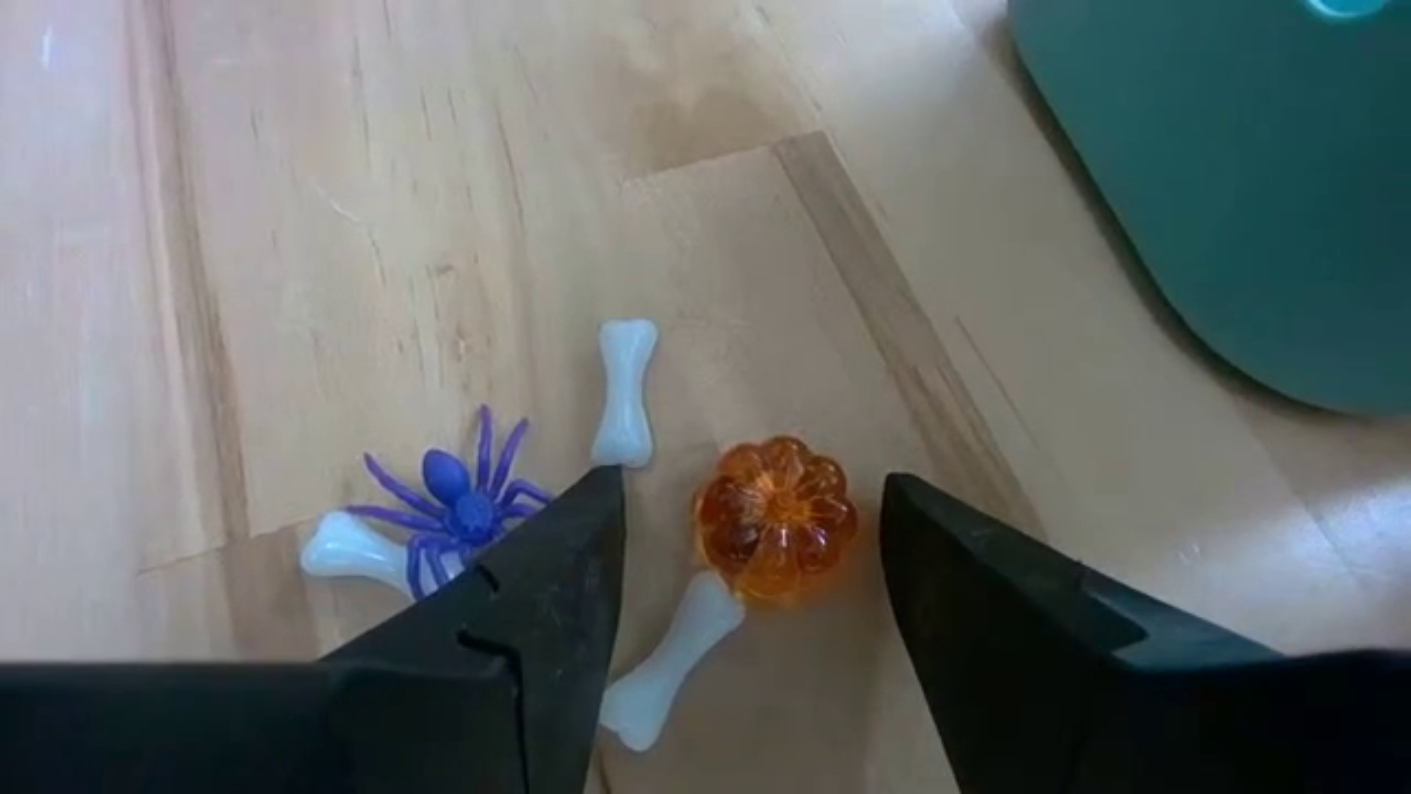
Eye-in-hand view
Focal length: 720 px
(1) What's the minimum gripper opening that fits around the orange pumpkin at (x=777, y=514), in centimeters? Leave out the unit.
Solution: 2.4
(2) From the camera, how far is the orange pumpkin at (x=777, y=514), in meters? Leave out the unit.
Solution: 0.104
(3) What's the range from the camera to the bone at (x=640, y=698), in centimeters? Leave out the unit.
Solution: 9.9
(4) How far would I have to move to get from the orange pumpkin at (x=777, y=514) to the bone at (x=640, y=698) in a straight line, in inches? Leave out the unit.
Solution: 1.2
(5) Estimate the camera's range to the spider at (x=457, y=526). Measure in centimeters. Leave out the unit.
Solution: 10.5
